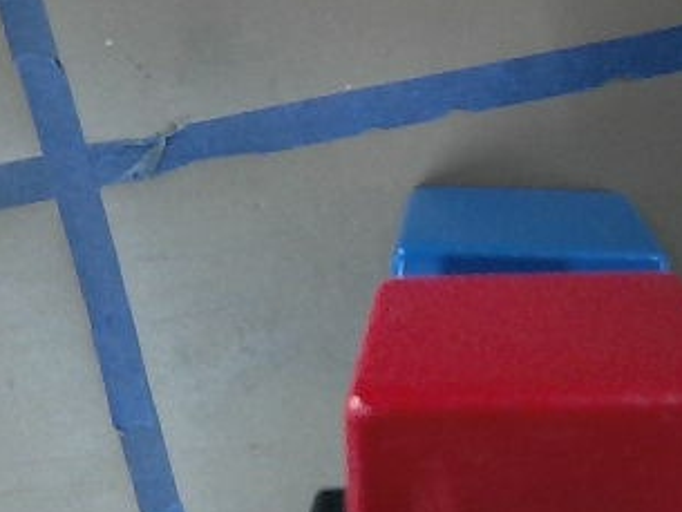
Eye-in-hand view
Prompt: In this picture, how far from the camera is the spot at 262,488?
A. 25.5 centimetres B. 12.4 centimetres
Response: A

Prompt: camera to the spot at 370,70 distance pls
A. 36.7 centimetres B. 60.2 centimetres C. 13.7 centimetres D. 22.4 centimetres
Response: D

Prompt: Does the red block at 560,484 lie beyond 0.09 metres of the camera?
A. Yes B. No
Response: A

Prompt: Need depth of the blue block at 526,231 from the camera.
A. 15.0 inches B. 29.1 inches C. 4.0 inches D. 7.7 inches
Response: D

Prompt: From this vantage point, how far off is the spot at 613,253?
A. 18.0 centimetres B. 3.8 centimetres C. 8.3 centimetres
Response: A

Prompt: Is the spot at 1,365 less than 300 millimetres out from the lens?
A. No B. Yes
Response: B

